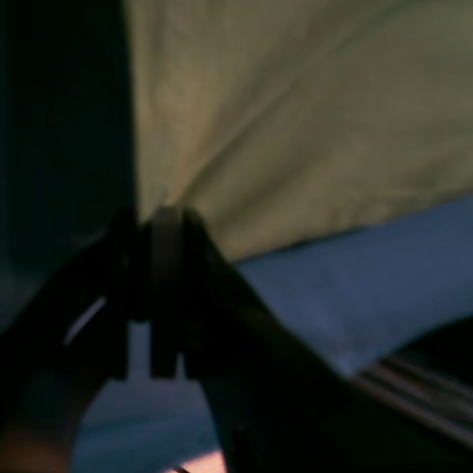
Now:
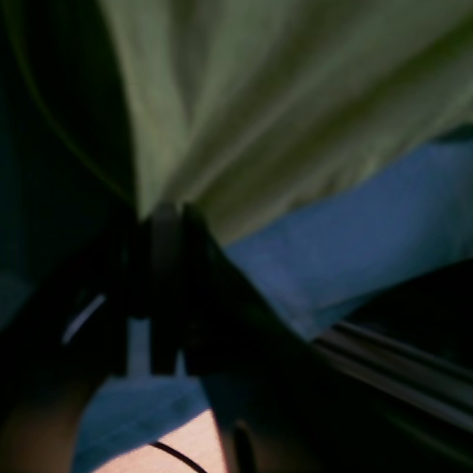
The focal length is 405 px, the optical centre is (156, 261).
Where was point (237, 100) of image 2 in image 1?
[292, 165]
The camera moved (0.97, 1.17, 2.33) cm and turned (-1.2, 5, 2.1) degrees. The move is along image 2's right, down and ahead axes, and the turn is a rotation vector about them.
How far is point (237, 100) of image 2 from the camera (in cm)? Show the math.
Same point in image 1: (292, 165)
Lens distortion: small
Without the rotation = (292, 165) rotated by (1.2, -5, -2.1) degrees = (251, 154)
Parallax in y = 154 - 100 = 54 px
Pixels from centre = 154 - 261 = -107 px
Depth = (focal length × move down - pixels from centre × move ahead) / parallax = (405 × 1.17 - (-107) × 2.33) / 54 = (473.85 - (-249.31)) / 54 = 723.16 / 54 = 13.4 cm
